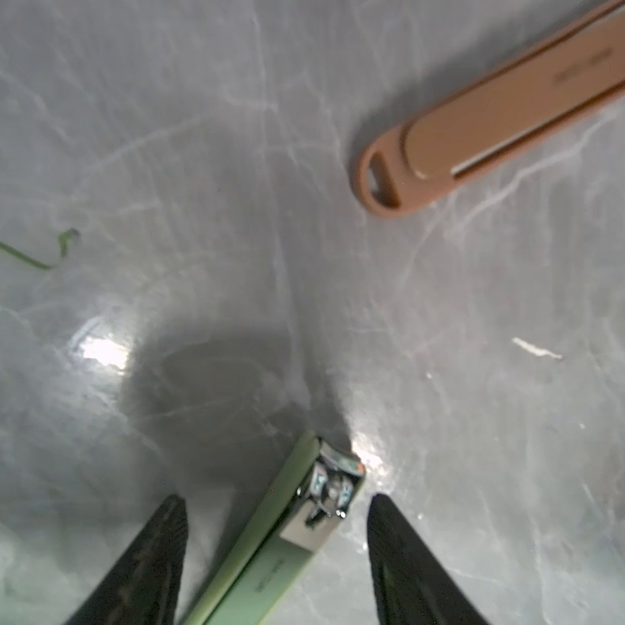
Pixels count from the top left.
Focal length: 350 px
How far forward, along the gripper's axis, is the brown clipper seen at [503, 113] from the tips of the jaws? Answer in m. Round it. 0.03 m.
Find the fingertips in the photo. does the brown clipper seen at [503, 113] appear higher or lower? Higher.
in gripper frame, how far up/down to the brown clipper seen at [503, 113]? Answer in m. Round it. Up: 0.09 m.
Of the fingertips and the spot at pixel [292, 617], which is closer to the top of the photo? The fingertips.
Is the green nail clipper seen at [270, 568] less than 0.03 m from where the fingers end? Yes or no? Yes.
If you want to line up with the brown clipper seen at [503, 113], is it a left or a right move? Right.
